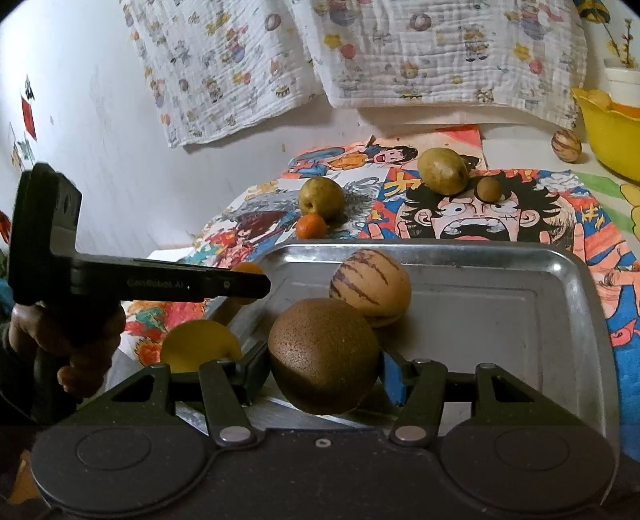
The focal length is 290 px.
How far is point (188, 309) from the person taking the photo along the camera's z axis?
0.990ft

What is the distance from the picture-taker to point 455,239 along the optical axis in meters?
0.26

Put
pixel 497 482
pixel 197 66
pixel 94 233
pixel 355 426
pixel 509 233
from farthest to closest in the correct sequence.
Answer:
1. pixel 94 233
2. pixel 197 66
3. pixel 509 233
4. pixel 355 426
5. pixel 497 482

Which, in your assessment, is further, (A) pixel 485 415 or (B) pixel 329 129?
(B) pixel 329 129

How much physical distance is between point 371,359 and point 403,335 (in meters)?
0.08

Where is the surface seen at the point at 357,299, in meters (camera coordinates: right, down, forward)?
(0.020, 0.015, 0.178)

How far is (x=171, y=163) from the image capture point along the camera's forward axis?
2.650ft

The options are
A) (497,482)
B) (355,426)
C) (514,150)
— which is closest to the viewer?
(497,482)

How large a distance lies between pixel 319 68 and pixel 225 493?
534mm

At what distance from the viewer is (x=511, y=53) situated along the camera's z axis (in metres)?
0.29

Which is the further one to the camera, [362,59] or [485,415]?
[362,59]

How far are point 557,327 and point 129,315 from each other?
1.319 ft

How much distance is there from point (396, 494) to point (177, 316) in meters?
0.31

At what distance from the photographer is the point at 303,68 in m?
0.46

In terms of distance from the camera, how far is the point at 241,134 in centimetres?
64.1

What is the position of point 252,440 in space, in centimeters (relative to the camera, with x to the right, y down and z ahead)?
(-1.5, 3.3, 5.3)

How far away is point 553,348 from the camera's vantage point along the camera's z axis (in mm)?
139

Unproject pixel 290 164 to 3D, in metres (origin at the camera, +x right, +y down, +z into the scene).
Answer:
(-0.068, -0.222, 0.569)

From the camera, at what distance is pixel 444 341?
0.18m

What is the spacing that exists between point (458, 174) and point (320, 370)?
265mm

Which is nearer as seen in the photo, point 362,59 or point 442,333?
point 442,333

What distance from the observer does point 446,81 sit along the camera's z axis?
0.38 m

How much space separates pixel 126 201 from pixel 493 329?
4.517ft
